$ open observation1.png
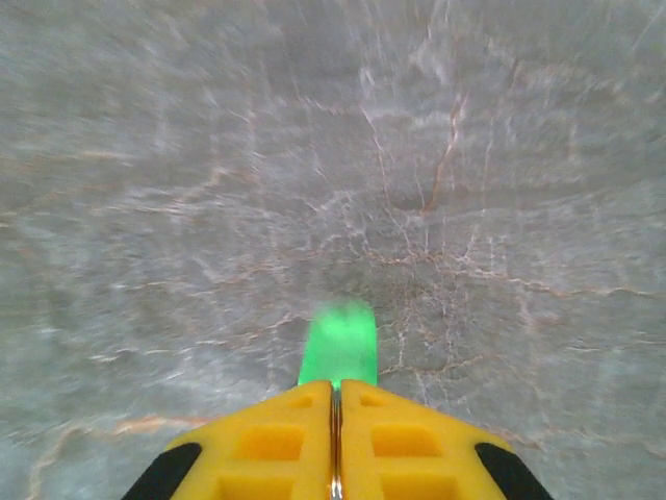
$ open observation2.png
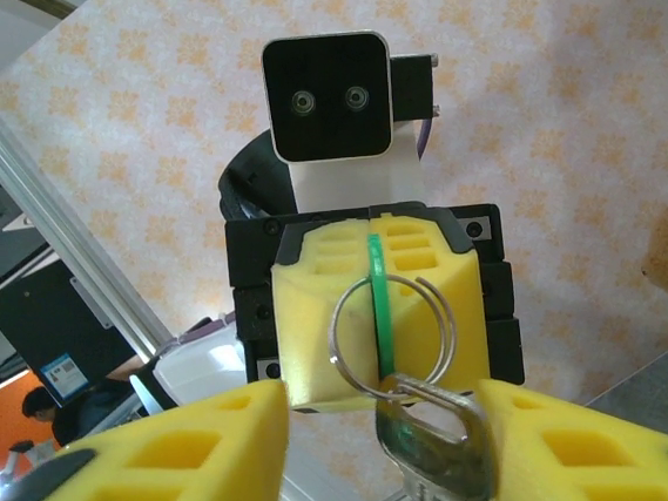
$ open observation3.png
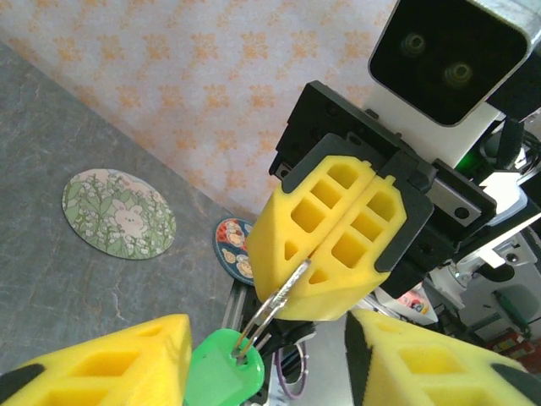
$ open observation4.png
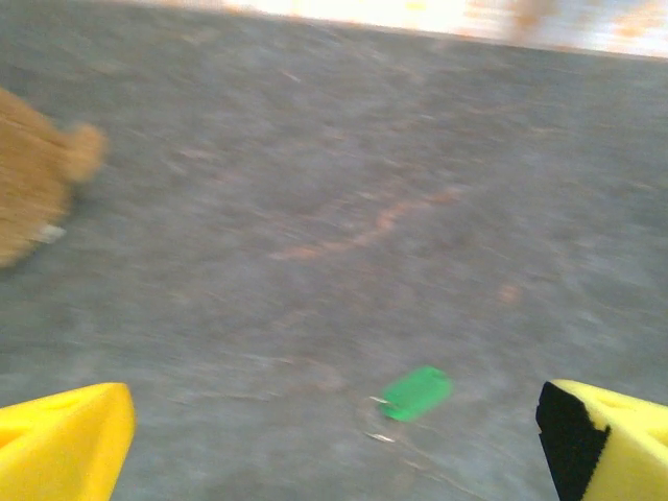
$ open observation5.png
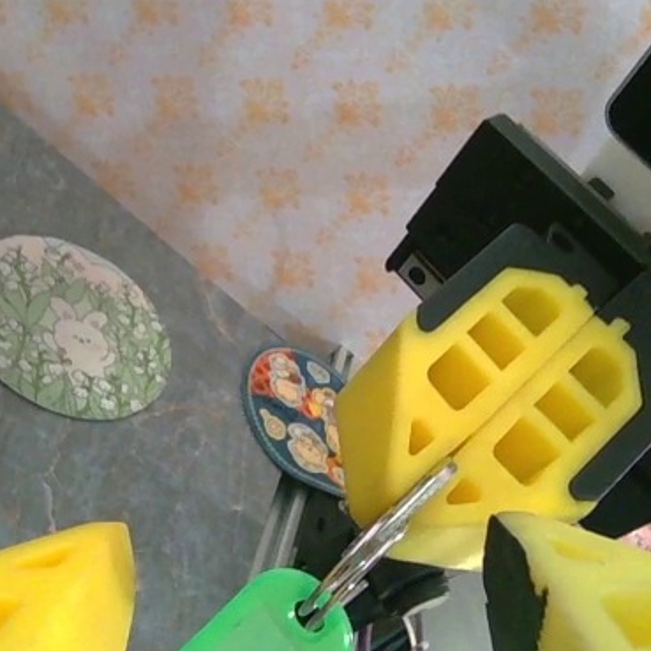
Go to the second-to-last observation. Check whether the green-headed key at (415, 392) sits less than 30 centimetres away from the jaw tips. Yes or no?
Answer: Yes.
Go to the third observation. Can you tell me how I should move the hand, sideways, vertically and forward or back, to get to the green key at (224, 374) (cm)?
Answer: Left by 1.2 centimetres, down by 0.5 centimetres, back by 1.1 centimetres.
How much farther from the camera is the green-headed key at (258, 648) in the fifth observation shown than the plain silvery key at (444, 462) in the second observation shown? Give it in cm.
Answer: 2.5 centimetres.
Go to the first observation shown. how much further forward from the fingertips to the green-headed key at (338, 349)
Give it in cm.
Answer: 4.0 centimetres.
